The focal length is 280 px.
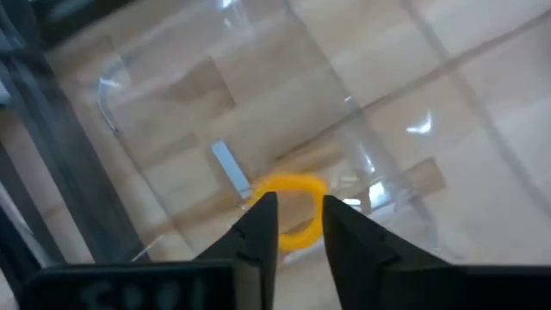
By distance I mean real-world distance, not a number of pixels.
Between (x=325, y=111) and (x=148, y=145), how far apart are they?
122mm

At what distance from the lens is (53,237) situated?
18.0 cm

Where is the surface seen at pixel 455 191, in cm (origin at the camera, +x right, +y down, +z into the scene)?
(11.8, 2.3, 18.3)

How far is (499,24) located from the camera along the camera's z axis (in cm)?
18.1

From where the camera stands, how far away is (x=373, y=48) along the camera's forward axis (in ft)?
0.604

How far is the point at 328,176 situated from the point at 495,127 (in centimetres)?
11.5

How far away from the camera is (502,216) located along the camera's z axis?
0.183 meters

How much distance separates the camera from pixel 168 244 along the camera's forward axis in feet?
0.620

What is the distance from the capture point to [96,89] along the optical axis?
190 millimetres

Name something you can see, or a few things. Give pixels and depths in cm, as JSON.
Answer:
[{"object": "orange-yellow spring keychain", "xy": [297, 226], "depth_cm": 18.4}]

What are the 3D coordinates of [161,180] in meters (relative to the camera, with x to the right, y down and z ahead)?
(-0.079, 0.016, 0.189)

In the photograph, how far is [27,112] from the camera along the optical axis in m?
0.176

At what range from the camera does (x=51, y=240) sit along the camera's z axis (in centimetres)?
17.9

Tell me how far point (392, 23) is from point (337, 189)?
0.116 metres

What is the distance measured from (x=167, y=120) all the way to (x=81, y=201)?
75 millimetres
